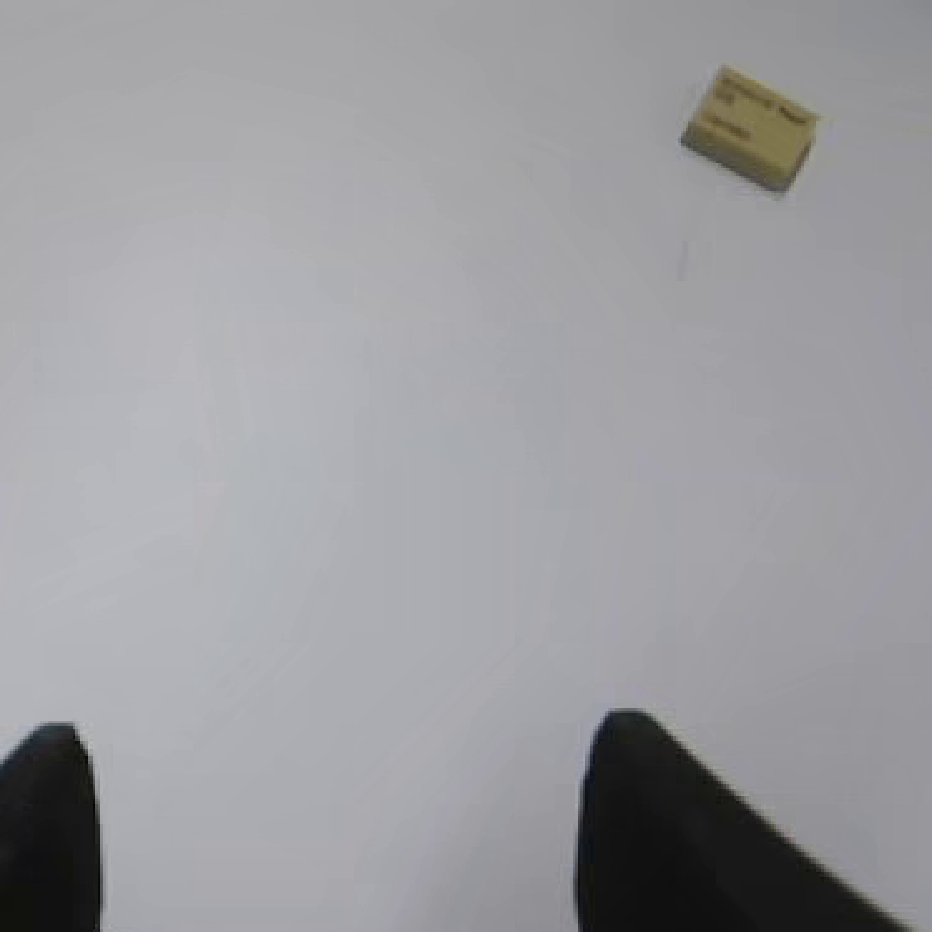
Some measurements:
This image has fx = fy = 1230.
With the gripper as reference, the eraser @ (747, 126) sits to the right.
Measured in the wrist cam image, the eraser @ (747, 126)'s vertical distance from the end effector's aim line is 3.9 cm up.
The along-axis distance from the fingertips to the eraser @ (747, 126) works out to 26.1 cm.
